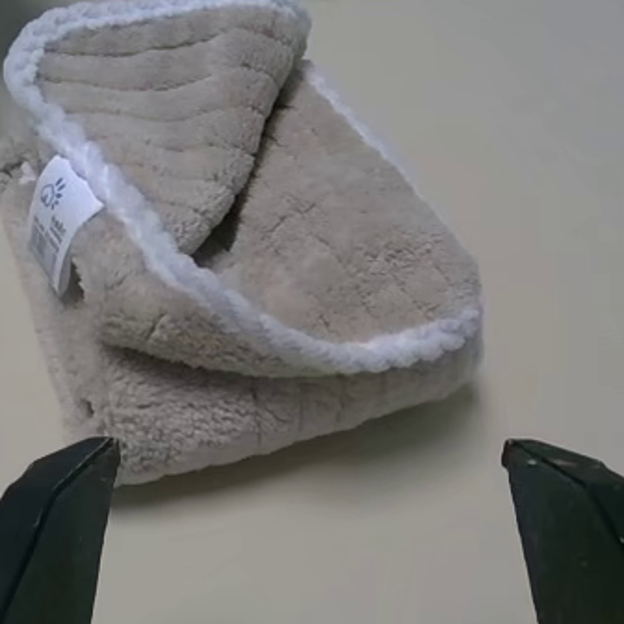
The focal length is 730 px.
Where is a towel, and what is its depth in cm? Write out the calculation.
Location: (318, 246)
Edges: (21, 274), (394, 160)
Span in pixels = √((394 − 21)² + (274 − 160)²) = 390 px
Physical span ≈ 13.0 cm
Depth = focal length × physical span / span in pixels = 730 × 13.0 / 390 = 24.3 cm
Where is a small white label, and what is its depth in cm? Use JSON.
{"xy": [65, 203], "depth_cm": 20.3}
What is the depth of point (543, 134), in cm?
35.8
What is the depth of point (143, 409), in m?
0.20
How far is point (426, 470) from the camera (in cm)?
22.4
